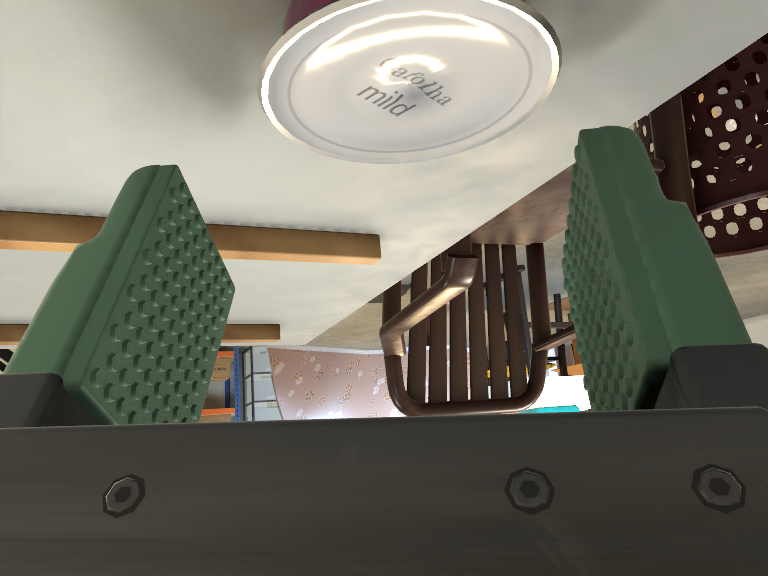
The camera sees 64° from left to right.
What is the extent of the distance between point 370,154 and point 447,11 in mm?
48

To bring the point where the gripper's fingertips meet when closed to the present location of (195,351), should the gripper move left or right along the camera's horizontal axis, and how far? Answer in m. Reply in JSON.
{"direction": "left", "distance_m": 0.038}

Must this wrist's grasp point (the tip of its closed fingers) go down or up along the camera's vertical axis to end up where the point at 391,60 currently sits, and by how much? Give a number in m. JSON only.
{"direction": "up", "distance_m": 0.026}

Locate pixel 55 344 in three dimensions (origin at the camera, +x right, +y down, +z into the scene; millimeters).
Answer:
(-49, 8, 91)

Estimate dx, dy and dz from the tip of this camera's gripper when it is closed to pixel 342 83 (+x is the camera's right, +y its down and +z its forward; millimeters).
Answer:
(-8, -24, -16)

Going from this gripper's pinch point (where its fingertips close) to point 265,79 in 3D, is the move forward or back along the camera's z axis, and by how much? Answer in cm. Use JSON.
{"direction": "back", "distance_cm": 2.2}

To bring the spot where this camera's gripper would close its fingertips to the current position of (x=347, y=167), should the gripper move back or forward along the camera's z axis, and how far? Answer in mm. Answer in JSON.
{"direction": "forward", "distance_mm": 81}

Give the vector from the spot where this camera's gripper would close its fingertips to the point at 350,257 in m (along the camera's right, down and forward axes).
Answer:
(-0.015, 0.001, 0.140)

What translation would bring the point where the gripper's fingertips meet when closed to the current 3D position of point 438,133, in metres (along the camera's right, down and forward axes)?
(0.012, -0.019, 0.004)

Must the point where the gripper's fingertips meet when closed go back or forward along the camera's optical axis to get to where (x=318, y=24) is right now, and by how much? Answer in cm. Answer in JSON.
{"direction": "back", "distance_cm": 3.4}

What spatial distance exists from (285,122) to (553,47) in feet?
0.174

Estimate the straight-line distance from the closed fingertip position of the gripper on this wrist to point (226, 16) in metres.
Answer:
0.057

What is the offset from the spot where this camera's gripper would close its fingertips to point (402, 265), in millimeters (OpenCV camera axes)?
(10, 2, 200)

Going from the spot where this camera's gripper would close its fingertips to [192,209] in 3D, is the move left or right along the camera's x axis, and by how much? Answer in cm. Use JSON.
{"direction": "left", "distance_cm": 3.9}

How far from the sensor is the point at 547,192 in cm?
117.8

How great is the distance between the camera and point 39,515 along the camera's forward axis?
66mm

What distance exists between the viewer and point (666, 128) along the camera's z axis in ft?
3.725

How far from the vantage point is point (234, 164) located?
202 millimetres

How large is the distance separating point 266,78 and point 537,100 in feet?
0.177

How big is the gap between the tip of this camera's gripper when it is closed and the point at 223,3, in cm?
5.8
